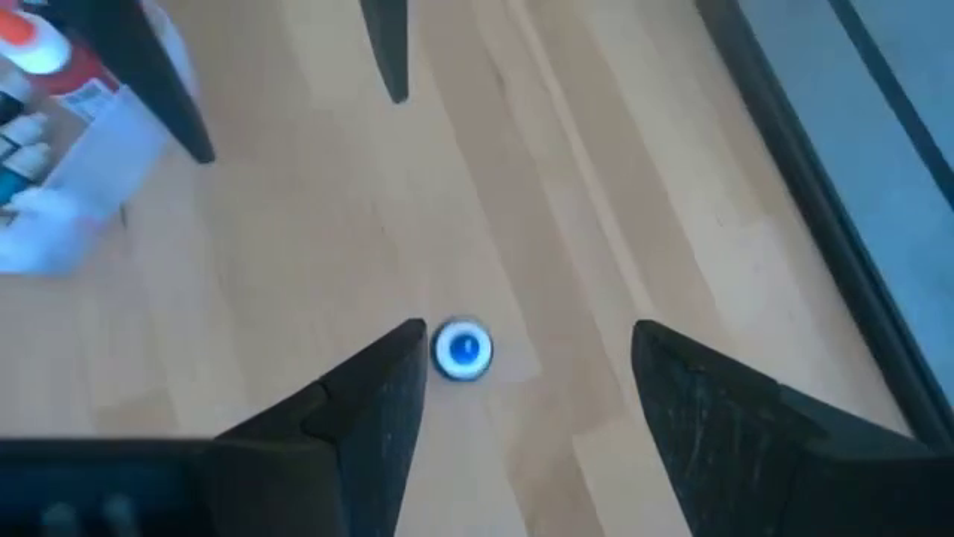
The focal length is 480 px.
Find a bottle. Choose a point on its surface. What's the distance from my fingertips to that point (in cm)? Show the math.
Where the fingertips would meet: at (522, 350), depth ≈ 10.9 cm
Bottle: at (61, 64), depth ≈ 25.9 cm
Ahead = object depth - fingertip depth = 25.9 - 10.9 = 15.0 cm
Right of the fingertips ≈ -23.5 cm
Down from the fingertips ≈ -12.9 cm
Total distance = sqrt(ahead^2 + right^2 + down^2) = sqrt(15.0^2 + (-23.5)^2 + (-12.9)^2) = 30.7 cm
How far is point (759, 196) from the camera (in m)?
0.382
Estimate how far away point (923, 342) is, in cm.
35.4
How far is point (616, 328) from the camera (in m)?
0.347
